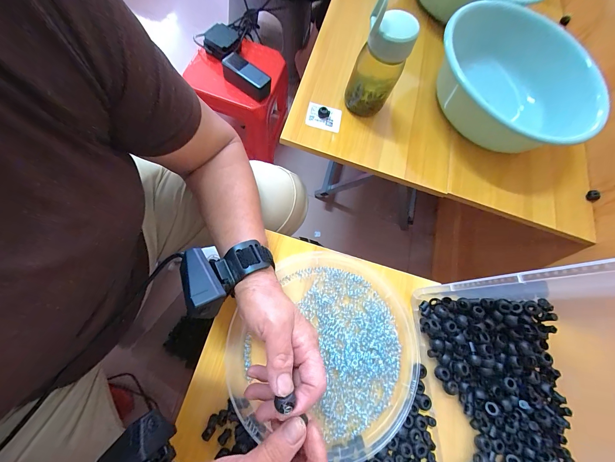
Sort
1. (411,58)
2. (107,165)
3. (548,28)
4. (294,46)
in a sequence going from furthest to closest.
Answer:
(294,46) → (411,58) → (548,28) → (107,165)

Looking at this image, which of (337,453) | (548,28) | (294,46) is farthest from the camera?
(294,46)

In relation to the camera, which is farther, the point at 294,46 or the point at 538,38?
the point at 294,46

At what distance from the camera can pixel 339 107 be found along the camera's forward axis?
0.456 metres

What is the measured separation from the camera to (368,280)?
36.7cm

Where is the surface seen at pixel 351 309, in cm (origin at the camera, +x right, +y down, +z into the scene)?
(5.9, 10.5, 34.8)

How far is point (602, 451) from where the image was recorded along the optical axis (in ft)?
0.974

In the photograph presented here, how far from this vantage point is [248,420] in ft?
0.943

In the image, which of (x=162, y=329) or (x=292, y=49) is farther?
(x=292, y=49)

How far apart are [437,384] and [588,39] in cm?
84.8

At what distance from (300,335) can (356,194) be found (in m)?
0.686

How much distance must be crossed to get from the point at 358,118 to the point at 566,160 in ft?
1.275

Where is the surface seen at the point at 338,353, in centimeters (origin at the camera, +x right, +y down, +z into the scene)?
(3.8, 15.3, 32.6)

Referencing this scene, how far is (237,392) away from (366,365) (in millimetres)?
157

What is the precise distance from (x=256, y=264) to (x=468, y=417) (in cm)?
33.6

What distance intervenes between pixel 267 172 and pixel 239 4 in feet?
2.231

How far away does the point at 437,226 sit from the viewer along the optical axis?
105.2 centimetres

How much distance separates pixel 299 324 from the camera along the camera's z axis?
23.2 cm

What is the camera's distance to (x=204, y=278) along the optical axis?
0.257 metres

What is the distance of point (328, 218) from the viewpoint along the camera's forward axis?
0.966m

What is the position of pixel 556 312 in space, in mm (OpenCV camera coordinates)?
(311, 102, 326)

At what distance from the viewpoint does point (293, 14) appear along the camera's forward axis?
2.487ft

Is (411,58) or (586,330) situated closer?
(586,330)
